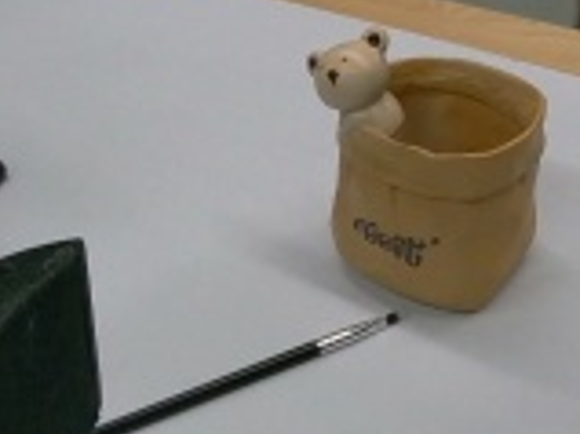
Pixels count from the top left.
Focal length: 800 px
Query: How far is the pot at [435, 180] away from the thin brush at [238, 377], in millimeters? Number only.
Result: 103
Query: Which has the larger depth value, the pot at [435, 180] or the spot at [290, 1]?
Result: spot at [290, 1]
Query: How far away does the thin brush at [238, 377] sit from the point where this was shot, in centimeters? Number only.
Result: 29.6
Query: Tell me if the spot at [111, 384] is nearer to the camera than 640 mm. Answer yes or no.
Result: Yes.
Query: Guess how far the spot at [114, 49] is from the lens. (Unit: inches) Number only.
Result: 21.3
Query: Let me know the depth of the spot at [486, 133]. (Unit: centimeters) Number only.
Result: 32.2
